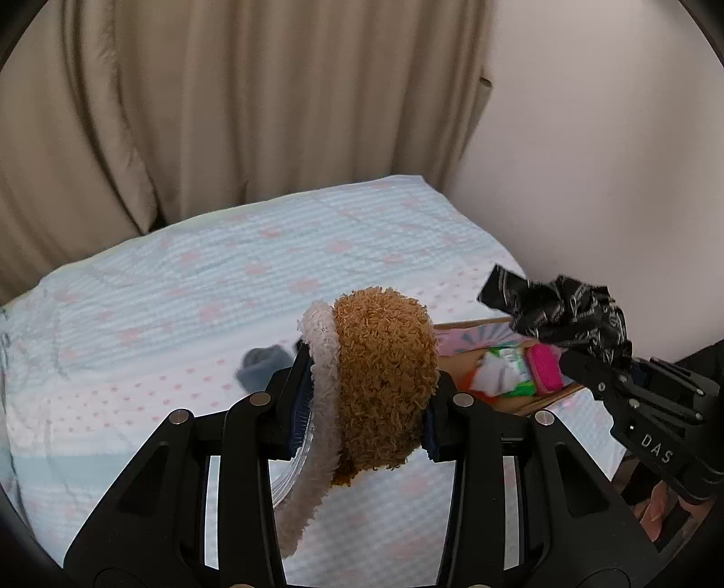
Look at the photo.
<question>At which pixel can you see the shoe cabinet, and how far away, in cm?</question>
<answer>Can't see any shoe cabinet</answer>
<question>Are the camera and the bed at (x=181, y=294) separated by more than 70cm? Reply YES or NO.</question>
<answer>NO</answer>
<question>Point (x=592, y=228) is how far from the camera?</question>
<answer>57.4cm</answer>
